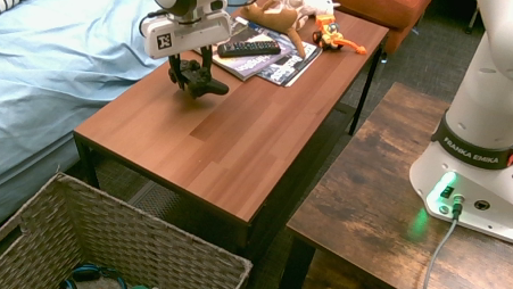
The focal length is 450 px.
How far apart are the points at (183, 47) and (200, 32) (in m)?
0.049
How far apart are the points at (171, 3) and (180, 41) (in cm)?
19.2
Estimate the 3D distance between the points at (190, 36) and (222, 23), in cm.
7.9
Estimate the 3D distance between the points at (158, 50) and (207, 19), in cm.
12.5
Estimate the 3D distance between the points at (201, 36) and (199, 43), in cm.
1.6
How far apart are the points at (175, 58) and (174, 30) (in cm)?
6.7
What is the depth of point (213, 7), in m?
0.937
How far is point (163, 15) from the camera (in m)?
0.922
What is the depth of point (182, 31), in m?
0.953
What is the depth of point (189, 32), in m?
0.962
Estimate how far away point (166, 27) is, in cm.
92.7
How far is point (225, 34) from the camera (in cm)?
100.7
